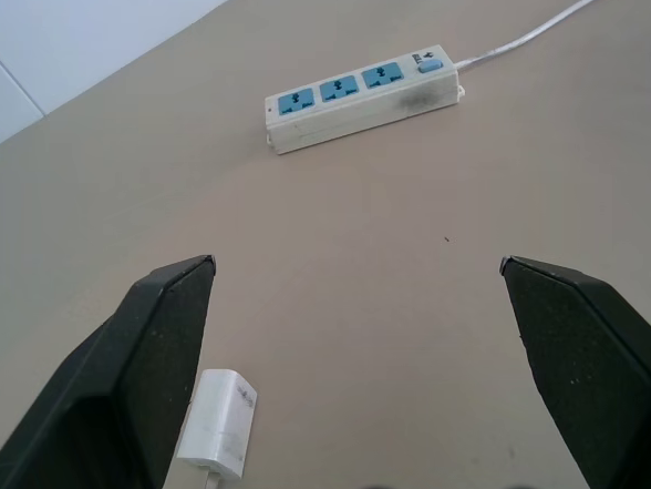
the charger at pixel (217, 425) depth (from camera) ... 214mm
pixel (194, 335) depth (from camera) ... 88mm
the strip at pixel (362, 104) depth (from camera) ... 378mm
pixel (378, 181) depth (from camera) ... 347mm
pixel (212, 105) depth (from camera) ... 494mm
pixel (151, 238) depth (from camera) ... 371mm
